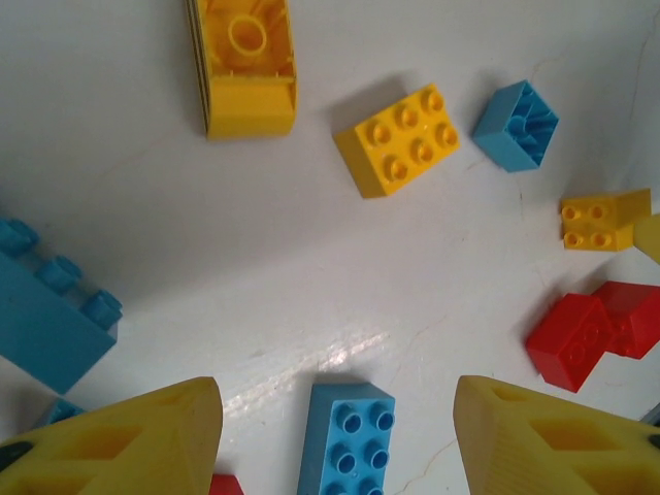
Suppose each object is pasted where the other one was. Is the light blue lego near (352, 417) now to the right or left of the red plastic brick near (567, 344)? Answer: right
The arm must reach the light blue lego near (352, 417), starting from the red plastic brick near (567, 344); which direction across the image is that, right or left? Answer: left
